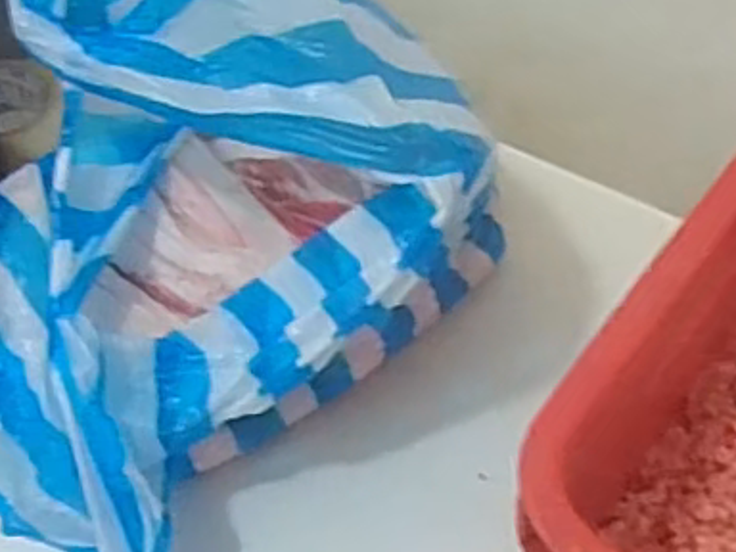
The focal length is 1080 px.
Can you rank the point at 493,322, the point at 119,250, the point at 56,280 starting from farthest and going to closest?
1. the point at 493,322
2. the point at 119,250
3. the point at 56,280

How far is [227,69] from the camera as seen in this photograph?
49.9cm

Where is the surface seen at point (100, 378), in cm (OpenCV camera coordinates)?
(-13.6, 5.2, 54.3)

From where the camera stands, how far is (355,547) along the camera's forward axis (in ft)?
2.045

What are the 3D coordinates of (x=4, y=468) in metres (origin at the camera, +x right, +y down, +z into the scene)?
(-0.184, 0.098, 0.536)

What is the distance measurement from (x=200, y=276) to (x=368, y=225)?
13.7 centimetres

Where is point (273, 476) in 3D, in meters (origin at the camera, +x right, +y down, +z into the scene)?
(-0.057, 0.120, 0.645)

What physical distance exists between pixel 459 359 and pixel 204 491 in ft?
0.588

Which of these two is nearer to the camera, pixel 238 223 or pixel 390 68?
pixel 390 68

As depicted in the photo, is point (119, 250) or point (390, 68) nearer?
point (390, 68)

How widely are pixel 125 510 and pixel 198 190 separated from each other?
0.200 meters

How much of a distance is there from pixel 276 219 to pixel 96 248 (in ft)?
0.397

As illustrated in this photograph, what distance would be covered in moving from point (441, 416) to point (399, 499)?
0.059m

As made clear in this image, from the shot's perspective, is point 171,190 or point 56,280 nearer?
point 56,280

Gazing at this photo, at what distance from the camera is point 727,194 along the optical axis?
0.451 m

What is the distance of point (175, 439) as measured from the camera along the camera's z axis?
0.556m

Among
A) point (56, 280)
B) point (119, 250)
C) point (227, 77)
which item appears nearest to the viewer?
point (227, 77)

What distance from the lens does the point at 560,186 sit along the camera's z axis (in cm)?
79.3

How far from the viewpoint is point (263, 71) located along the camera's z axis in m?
0.498

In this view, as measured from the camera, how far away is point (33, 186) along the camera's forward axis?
24.17 inches

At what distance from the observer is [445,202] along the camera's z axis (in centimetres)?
48.7

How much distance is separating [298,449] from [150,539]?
13.5 centimetres

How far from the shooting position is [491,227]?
72.9cm
